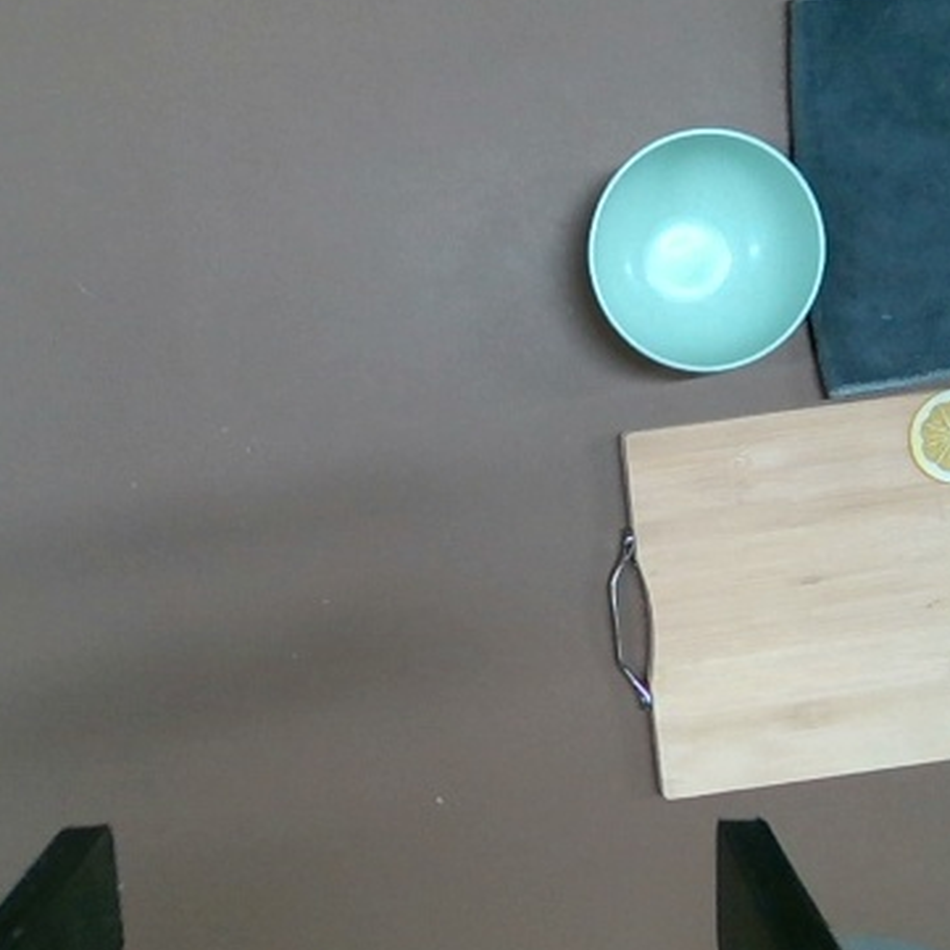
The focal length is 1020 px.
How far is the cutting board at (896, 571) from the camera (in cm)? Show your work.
Physical size ≈ 23.5 cm
Opposite edges: (873, 400), (923, 763)
Apparent size = √((923 − 873)² + (763 − 400)²) = 366 px
Depth = focal length × physical size ÷ apparent size = 1020 × 23.5 ÷ 366 = 65.5 cm
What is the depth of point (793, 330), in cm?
62.1
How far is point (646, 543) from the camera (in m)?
0.622
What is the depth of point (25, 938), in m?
0.118
